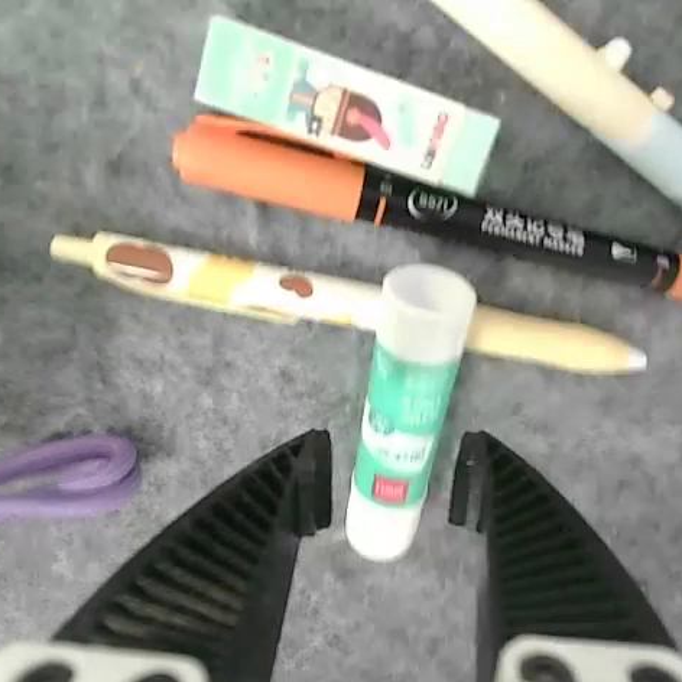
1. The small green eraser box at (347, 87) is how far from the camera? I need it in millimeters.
132 mm.
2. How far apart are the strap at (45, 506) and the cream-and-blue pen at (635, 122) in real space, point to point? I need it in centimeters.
17.0 cm.
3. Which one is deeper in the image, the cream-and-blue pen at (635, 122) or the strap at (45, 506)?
The strap.
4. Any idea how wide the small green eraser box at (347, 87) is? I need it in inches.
0.7 in.
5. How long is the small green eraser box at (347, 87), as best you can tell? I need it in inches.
2.4 in.
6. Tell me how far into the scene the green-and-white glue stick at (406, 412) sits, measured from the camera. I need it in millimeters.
148 mm.
